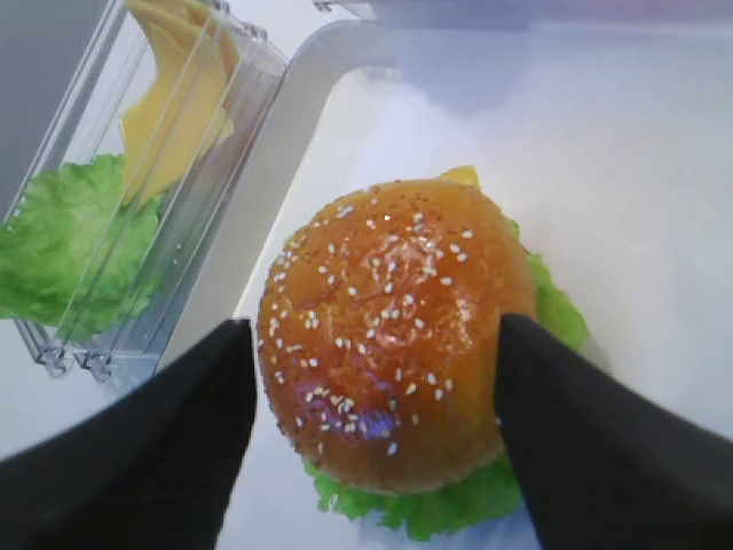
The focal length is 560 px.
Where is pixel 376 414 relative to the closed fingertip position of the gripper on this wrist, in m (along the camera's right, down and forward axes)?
(0.001, 0.012, 0.015)

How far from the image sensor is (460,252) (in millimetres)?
140

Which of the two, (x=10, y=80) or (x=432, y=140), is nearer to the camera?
(x=432, y=140)

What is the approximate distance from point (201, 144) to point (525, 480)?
0.217 metres

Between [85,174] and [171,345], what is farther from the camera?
[85,174]

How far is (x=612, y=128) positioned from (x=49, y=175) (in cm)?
31.0

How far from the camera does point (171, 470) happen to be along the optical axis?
0.078m

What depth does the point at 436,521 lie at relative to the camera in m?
0.165

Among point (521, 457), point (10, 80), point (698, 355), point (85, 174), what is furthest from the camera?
point (10, 80)

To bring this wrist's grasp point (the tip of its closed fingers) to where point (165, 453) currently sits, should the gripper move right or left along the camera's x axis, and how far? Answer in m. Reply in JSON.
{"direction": "left", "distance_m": 0.028}

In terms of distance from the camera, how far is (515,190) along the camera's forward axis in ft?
0.684

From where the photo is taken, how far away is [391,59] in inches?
10.32

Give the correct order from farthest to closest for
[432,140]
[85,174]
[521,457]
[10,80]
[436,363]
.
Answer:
[10,80] > [85,174] > [432,140] > [436,363] > [521,457]

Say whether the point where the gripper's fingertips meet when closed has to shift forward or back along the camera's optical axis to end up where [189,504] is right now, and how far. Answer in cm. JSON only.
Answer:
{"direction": "back", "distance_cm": 3.6}

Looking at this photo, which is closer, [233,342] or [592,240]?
[233,342]

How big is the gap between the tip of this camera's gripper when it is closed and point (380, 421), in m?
0.020

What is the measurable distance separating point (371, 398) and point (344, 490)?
6.9cm

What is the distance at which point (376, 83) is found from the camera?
0.268 meters

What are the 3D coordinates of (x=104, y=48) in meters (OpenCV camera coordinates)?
(-0.219, -0.167, 0.472)

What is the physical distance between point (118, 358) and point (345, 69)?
18.2cm

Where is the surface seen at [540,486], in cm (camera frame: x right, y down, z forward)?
(2.9, 4.0, 9.6)

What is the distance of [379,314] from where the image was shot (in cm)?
14.0

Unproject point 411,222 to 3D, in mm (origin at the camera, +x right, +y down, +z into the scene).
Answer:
(12, -7, 148)

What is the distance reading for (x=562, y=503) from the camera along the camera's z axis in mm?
85

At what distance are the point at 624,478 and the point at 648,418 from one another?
0.015 metres

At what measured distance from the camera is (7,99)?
0.641 meters

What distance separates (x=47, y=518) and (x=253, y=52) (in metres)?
0.242
